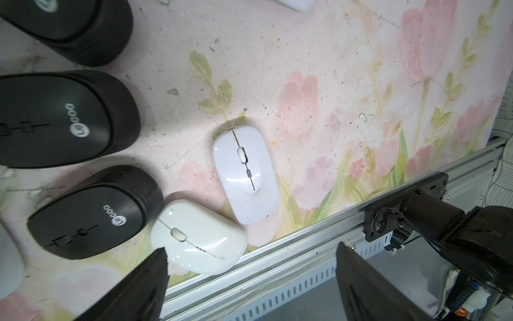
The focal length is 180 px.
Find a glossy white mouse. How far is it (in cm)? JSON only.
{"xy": [243, 162], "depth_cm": 17.9}
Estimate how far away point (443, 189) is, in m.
0.353
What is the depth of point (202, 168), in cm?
19.0
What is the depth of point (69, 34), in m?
0.107
